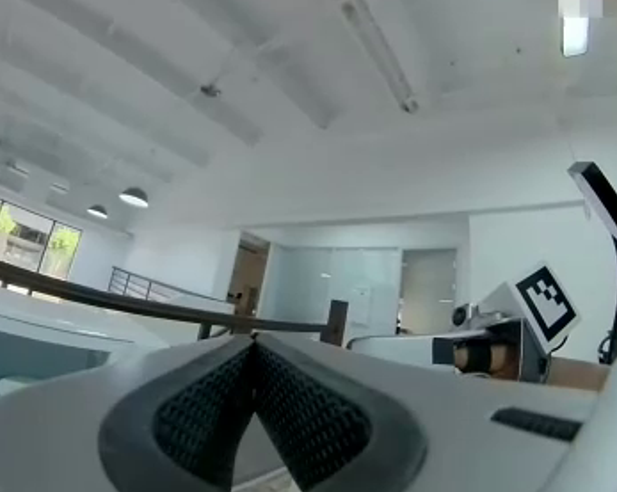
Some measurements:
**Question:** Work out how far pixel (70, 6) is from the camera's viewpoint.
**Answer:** Around 1.66 meters.

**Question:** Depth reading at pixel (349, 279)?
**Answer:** Around 5.27 meters.

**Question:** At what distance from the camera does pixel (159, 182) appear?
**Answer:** Around 5.59 meters.

